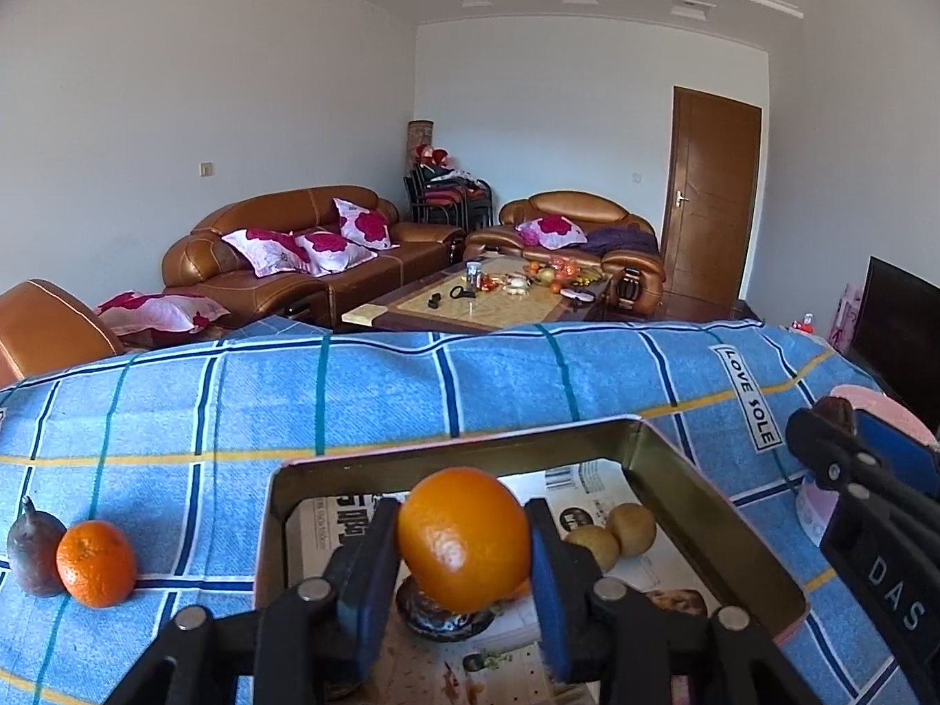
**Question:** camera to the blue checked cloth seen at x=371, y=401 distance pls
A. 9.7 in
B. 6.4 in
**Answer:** A. 9.7 in

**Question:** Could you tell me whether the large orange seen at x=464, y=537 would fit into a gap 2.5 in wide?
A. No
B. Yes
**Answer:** B. Yes

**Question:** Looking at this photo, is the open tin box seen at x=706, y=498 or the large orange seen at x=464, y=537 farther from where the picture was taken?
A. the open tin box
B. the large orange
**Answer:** A. the open tin box

